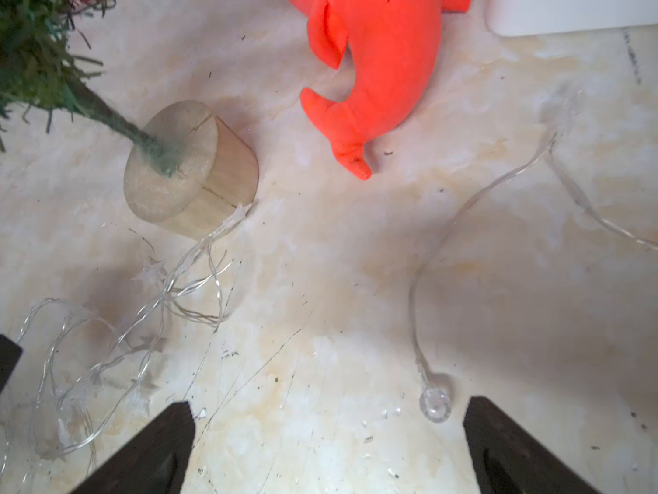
In this wrist-cam shot, should you move up or down to point straight at the orange plush toy? up
Checking alignment with the orange plush toy: does the arm go left or right? right
What's the camera's distance to the orange plush toy? Report lengths in millimetres. A rough figure will do. Just the number. 179
